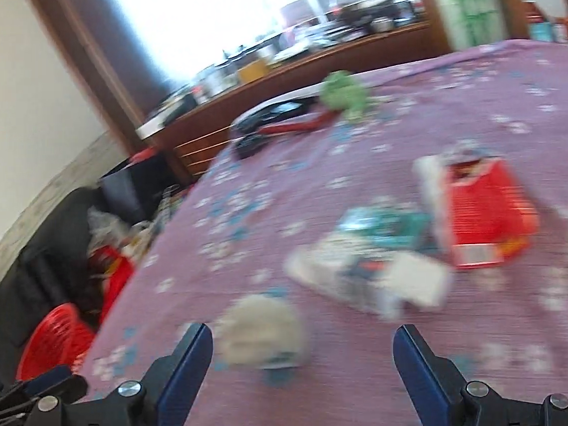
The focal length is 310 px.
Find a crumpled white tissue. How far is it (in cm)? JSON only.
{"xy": [261, 334], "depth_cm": 19.8}
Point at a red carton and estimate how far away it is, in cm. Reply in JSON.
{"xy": [486, 211], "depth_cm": 20.8}
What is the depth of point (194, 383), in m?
0.09
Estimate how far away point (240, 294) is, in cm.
31.0
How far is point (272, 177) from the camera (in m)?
0.47
